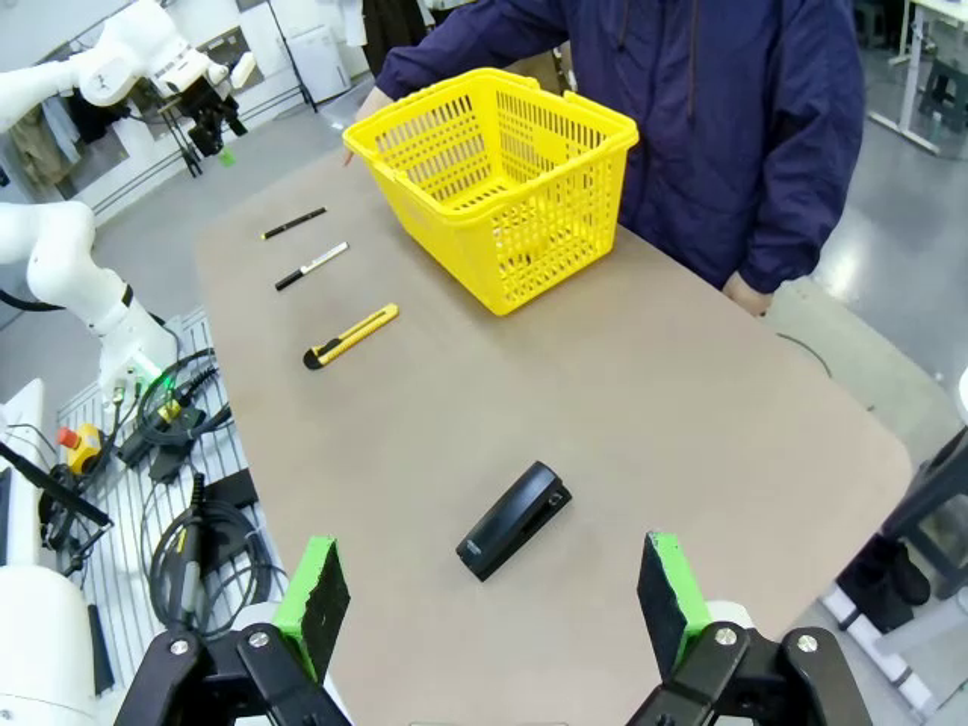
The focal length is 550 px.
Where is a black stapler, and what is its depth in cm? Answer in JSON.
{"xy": [539, 495], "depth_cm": 47.3}
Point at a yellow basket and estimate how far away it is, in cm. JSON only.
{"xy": [499, 173], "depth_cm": 85.9}
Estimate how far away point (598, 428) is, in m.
0.558
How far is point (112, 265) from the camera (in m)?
3.015
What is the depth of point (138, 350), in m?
0.915
